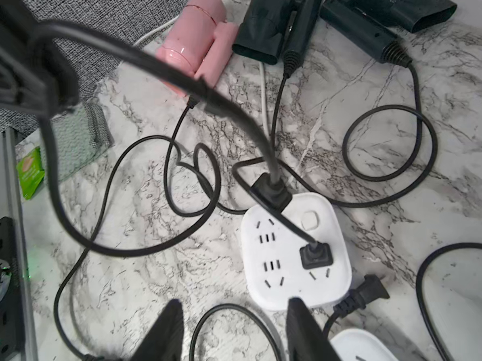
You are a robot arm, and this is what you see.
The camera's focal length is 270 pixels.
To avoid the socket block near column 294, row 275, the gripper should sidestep left.
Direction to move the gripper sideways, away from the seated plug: left.
